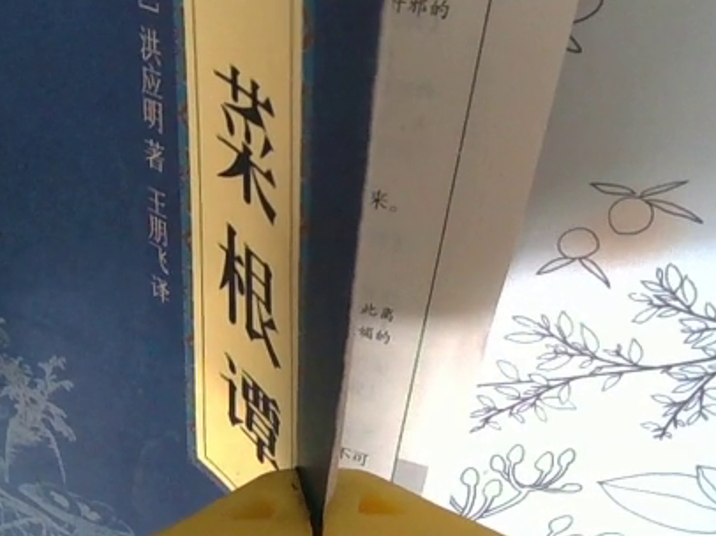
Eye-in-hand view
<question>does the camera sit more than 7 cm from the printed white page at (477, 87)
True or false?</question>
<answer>True.</answer>
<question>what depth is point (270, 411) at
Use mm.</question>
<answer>103 mm.</answer>
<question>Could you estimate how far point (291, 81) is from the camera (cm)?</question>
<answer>7.9 cm.</answer>
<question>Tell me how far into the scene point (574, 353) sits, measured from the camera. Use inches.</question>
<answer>4.9 in.</answer>
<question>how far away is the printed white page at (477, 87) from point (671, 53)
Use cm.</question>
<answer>2.7 cm.</answer>
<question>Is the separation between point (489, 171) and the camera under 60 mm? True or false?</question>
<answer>False.</answer>
